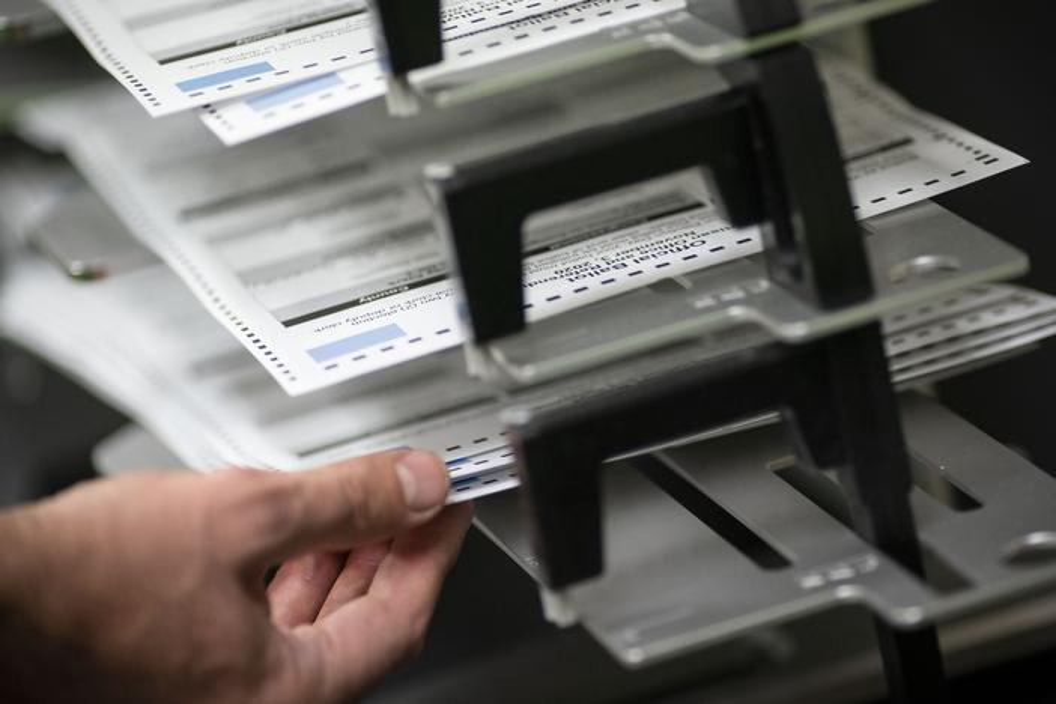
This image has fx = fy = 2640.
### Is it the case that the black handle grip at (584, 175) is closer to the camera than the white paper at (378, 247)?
yep

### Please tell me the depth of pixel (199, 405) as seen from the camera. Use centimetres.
82 centimetres

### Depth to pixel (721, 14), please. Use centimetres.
65 centimetres

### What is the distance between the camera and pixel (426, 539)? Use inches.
29 inches

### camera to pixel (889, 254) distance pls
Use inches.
27 inches

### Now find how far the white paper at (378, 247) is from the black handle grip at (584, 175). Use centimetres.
18 centimetres

